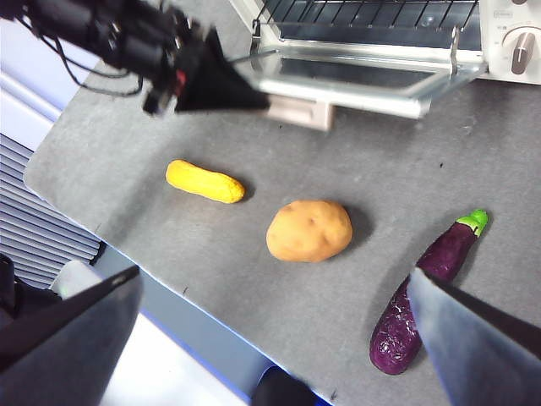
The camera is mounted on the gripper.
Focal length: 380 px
what depth is the spot at [219, 29] at
67.8cm

Which of the spot at [40, 339] or the spot at [2, 130] is the shorter distance from the camera?
the spot at [40, 339]

distance camera the spot at [142, 281]
12.8cm

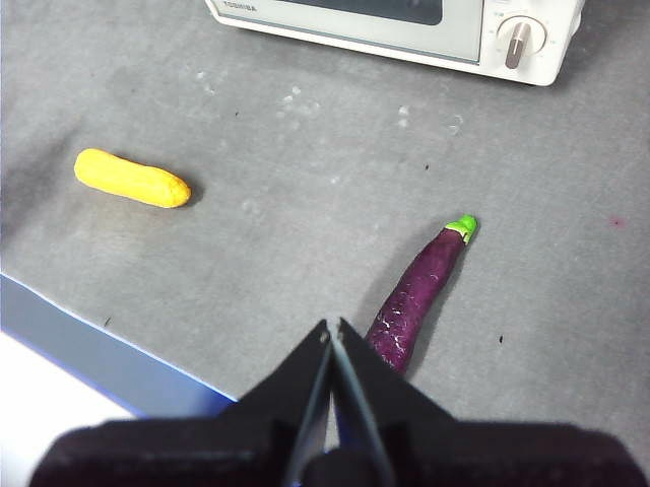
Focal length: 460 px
what depth is the spot at [502, 213] at
38.8cm

Which of the spot at [338, 393] or the spot at [61, 421] is the shorter distance from the camera?
the spot at [338, 393]

distance camera the spot at [494, 411]
33.3cm

